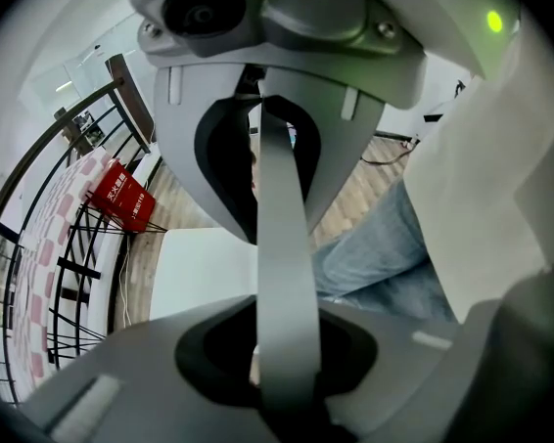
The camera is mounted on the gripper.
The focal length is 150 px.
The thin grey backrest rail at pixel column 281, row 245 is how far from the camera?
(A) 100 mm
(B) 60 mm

(B)

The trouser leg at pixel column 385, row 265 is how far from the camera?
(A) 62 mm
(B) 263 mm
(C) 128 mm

(B)

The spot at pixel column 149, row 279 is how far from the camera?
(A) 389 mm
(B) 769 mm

(B)

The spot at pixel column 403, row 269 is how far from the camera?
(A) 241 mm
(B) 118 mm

(A)

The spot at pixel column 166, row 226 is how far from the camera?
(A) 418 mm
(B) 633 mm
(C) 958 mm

(C)

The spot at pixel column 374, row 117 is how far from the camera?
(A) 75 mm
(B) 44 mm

(B)

